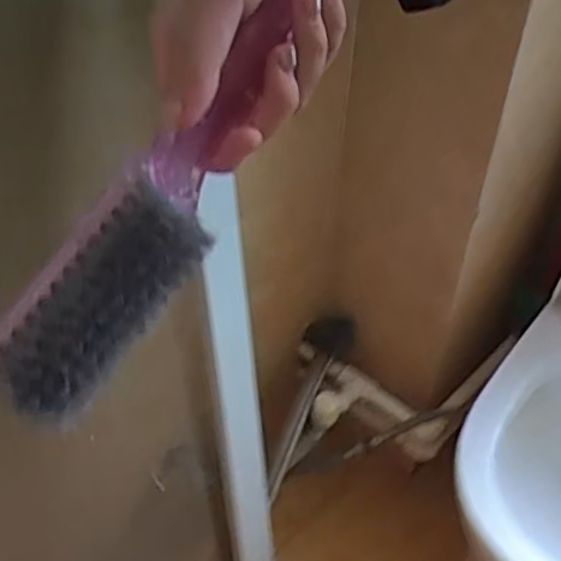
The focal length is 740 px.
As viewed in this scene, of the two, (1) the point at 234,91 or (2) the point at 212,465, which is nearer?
(1) the point at 234,91

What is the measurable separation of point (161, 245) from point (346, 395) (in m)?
0.954

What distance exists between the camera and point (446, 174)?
1.011 metres

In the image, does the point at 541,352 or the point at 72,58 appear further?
the point at 541,352

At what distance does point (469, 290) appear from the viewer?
112.5cm

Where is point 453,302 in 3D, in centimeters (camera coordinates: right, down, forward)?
(27.4, 3.4, 117.0)

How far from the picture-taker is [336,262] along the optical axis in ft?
3.606

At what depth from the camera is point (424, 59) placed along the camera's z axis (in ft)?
2.738

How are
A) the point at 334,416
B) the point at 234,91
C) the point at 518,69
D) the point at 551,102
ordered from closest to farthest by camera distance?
the point at 234,91 → the point at 518,69 → the point at 551,102 → the point at 334,416

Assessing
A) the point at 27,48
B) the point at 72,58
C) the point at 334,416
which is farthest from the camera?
the point at 334,416

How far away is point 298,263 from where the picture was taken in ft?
3.526

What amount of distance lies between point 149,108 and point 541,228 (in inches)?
26.76

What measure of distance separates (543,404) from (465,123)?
0.399 m

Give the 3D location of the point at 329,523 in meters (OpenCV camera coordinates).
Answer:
(0.082, 0.400, 1.240)

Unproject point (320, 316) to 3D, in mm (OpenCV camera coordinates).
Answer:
(63, 57, 1186)

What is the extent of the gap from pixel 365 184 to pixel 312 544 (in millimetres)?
605

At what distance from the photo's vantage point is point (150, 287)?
0.875ft

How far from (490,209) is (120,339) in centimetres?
82.5

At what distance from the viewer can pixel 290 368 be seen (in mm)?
1250

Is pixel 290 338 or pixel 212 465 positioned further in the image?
pixel 290 338

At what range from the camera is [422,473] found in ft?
4.285

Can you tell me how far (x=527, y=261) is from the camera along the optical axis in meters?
1.209

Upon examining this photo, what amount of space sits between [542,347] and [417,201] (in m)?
0.273
